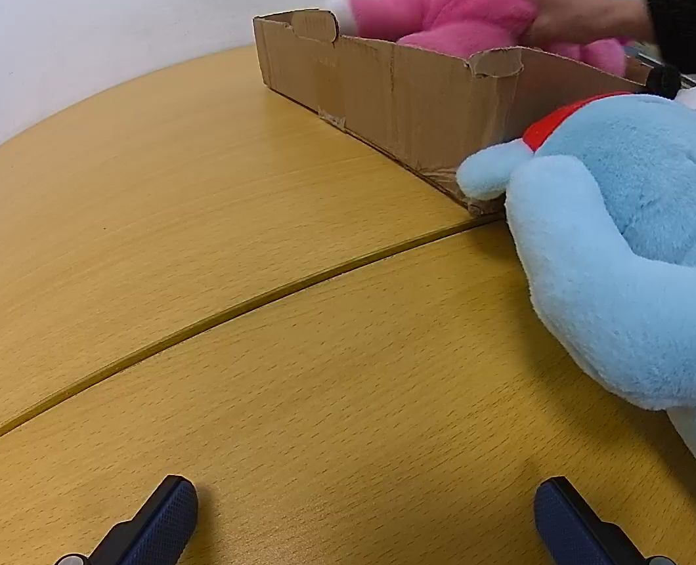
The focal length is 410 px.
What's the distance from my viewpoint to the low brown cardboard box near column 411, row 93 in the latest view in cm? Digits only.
20.1
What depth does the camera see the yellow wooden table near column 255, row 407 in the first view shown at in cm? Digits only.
13.5
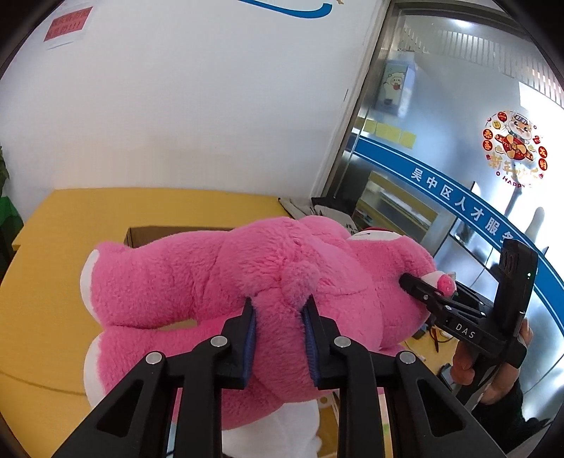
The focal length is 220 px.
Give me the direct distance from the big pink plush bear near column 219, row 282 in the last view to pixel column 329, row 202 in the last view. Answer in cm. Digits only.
96.0
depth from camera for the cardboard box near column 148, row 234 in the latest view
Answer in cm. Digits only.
40.4
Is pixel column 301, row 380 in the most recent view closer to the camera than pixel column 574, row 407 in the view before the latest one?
yes
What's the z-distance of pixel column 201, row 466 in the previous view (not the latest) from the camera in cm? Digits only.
11.9
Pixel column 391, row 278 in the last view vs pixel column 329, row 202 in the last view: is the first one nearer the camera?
yes
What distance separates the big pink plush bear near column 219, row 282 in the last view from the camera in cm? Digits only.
13.8
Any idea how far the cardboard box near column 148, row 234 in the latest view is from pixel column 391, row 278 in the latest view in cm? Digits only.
44.7
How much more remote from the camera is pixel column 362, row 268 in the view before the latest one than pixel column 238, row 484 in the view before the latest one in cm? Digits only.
7.2
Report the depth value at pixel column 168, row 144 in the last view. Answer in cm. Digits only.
71.8
